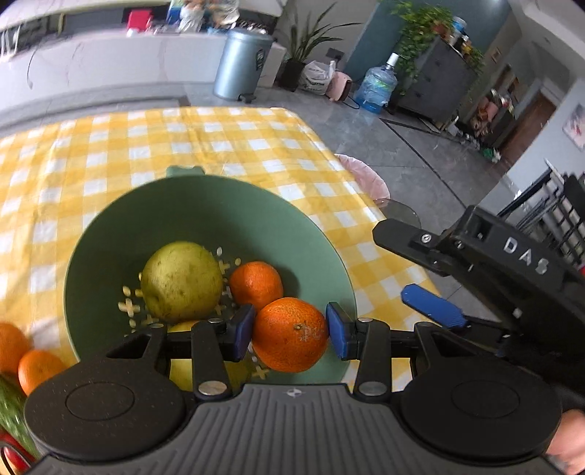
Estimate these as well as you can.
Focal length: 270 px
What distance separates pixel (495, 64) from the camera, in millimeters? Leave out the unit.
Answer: 2521
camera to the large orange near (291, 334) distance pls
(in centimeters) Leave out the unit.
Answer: 12.0
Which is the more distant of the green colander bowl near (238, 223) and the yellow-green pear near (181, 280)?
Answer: green colander bowl
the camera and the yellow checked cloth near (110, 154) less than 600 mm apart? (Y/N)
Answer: Y
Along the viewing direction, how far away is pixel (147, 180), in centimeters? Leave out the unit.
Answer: 28.0
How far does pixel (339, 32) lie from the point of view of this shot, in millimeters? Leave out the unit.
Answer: 1639
